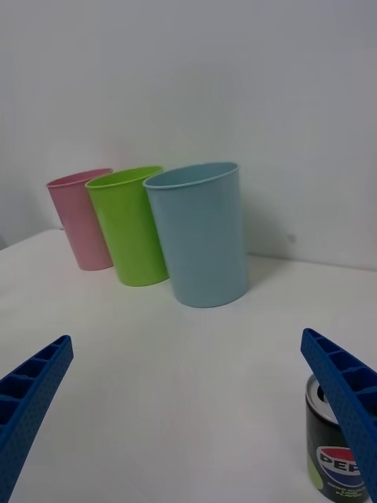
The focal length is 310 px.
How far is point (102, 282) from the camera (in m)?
0.71
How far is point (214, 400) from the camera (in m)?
0.37
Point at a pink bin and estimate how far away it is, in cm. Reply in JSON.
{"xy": [71, 200], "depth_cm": 69.9}
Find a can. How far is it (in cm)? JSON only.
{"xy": [330, 464], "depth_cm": 23.6}
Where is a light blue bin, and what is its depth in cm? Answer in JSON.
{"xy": [198, 221], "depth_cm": 47.9}
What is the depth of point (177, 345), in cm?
47.0
